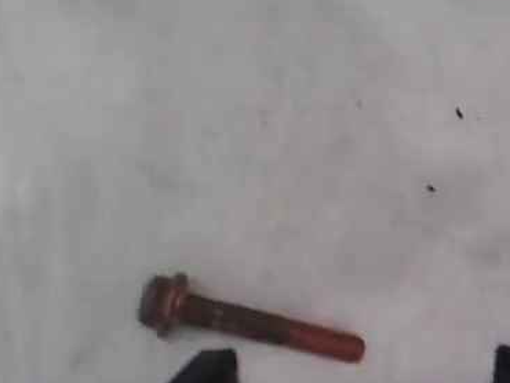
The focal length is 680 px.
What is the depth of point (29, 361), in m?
0.20
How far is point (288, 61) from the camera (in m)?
0.24
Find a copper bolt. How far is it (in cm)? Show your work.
Location: (250, 320)
Endpoints: (141, 300), (326, 326)
Size in the image = √((326 - 141)² + (326 - 300)²) = 187 px
Actual size ≈ 6.3 cm
Distance = focal length · actual size / size in the image = 680 · 6.3 / 187 = 22.9 cm
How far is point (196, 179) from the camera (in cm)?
22.7
